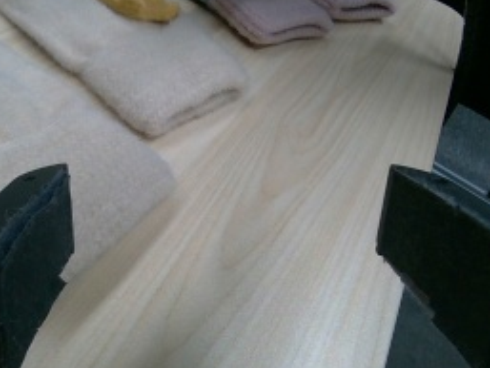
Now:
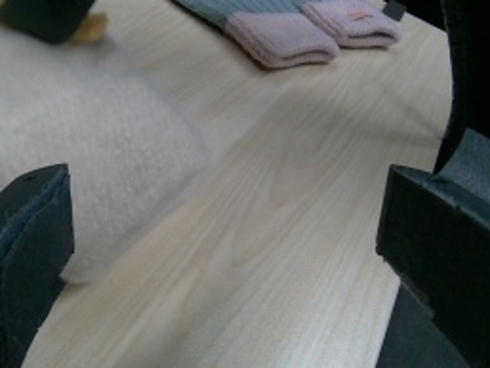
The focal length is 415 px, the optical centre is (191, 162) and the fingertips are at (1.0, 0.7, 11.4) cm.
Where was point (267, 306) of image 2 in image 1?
[262, 313]
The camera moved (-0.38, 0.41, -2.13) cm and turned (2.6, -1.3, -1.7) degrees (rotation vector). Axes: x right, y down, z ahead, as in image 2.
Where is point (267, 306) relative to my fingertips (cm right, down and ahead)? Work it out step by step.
In image 1: (262, 313)
Lens distortion: small
Without the rotation = (262, 313) rotated by (-2.6, 1.3, 1.7) degrees = (268, 338)
Parallax in y = 338 - 306 = 32 px
Pixels from centre = 338 - 162 = 176 px
Depth = (focal length · move down - pixels from centre · move ahead) / parallax = (415 · 0.41 - 176 · (-2.13)) / 32 = (170.15 - (-374.88)) / 32 = 545.03 / 32 = 17.0 cm
Right of the camera = (x - centre x) · depth / focal length = (267 - 191) · 17.0 / 415 = 3.1 cm
Down from the camera = (y - centre y) · depth / focal length = (306 - 162) · 17.0 / 415 = 5.9 cm
Offset = (right, down, depth) - fingertips = (3.1, 5.9, 17.0) - (1.0, 0.7, 11.4) = (2.1, 5.2, 5.6) cm
Between the fingers? no
